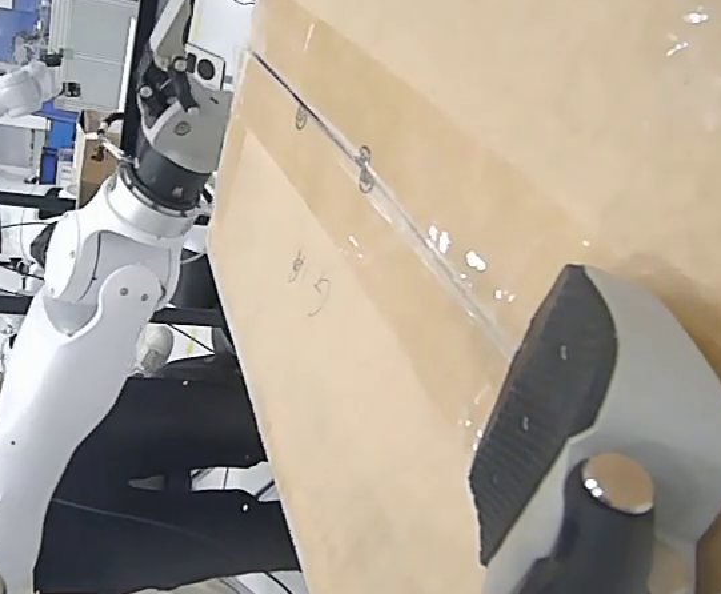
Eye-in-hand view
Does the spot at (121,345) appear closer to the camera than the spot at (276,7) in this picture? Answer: No.
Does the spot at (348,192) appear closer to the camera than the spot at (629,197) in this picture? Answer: No.
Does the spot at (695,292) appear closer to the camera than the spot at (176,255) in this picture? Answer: Yes.
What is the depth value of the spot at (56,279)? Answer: Roughly 48.9 centimeters from the viewpoint.
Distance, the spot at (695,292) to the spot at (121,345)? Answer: Approximately 46.6 centimeters.
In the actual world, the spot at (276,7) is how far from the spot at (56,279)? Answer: About 32.0 centimeters.
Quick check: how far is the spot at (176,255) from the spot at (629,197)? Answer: Looks like 44.9 centimeters.
